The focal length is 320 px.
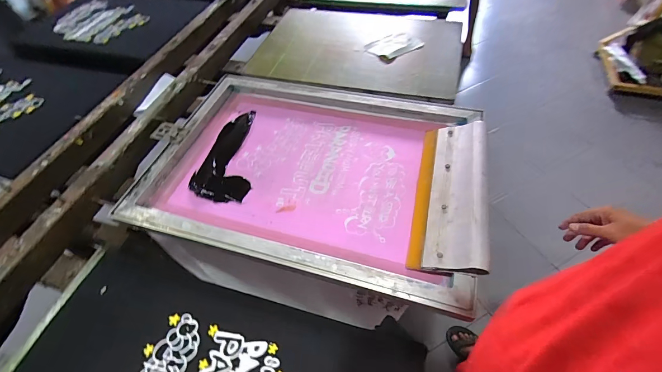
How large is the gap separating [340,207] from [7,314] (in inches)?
26.59

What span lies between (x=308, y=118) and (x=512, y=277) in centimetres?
164.7

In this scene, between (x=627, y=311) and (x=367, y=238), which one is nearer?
(x=627, y=311)

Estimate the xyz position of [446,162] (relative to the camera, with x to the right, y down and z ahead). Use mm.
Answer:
(224, -45, 620)

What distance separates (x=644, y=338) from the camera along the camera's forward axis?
0.199m

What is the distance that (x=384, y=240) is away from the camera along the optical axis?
0.572m

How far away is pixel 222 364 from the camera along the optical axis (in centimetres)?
46.7

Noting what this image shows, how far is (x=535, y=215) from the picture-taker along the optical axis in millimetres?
1786

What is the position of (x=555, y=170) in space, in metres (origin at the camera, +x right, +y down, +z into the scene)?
(1.272, -0.090, 1.813)

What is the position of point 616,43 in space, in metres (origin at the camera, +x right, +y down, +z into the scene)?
(1.788, -0.891, 2.004)

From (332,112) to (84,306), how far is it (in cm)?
61.8

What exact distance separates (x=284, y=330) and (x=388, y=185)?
0.327 meters

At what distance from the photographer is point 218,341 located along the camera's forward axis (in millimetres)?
486

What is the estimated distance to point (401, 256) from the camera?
551mm

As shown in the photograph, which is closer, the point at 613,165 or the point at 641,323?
the point at 641,323

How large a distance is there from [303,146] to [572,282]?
0.538 m

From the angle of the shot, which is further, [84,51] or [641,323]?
[84,51]

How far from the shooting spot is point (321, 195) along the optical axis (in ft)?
2.092

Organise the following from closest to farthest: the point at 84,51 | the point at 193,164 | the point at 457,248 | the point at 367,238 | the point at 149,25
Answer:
the point at 457,248, the point at 367,238, the point at 193,164, the point at 84,51, the point at 149,25

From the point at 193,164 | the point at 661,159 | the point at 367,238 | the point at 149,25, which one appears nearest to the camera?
the point at 367,238

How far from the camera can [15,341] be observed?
1356 millimetres

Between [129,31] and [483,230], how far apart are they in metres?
1.324

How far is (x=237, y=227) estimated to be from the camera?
0.598 meters
